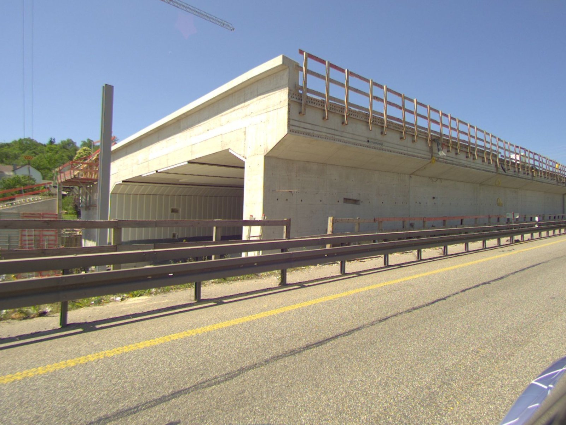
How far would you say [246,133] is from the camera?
12802 mm

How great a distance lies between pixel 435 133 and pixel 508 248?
21.7ft

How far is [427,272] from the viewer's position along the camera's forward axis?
8.76 metres

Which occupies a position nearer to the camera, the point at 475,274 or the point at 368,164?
the point at 475,274

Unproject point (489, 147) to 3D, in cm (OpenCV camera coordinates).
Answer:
(1337, -405, 2365)

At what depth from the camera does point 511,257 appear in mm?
11990

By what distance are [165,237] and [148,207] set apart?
2.68 meters

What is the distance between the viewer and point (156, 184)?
24.6 metres

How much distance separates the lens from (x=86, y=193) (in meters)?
28.1

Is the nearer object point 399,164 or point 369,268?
point 369,268

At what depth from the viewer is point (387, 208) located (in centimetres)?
1732

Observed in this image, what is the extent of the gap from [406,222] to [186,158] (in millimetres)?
10272

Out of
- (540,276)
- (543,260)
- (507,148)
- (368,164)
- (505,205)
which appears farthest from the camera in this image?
(505,205)

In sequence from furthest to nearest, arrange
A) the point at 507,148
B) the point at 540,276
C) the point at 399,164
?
1. the point at 507,148
2. the point at 399,164
3. the point at 540,276

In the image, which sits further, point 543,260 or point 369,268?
point 543,260

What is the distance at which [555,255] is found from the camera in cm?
1267

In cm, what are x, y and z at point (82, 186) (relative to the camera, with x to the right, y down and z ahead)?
(-1774, -221, 2992)

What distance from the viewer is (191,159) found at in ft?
51.9

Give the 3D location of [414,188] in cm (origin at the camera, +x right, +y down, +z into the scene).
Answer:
(696, -123, 1921)

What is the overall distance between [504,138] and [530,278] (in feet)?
69.7

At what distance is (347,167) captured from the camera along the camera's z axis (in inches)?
597

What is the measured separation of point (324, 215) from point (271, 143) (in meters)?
3.89

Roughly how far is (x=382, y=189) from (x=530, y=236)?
1164cm
